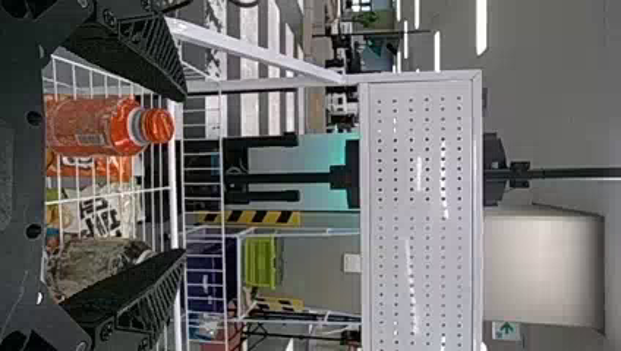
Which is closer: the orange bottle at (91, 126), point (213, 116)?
the orange bottle at (91, 126)
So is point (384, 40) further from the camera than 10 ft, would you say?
yes
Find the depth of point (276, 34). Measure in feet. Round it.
about 14 ft
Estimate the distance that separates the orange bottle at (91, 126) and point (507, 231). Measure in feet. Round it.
about 7 ft
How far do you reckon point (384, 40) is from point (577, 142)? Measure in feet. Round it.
about 16 ft
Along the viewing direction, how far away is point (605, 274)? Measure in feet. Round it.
about 6 ft
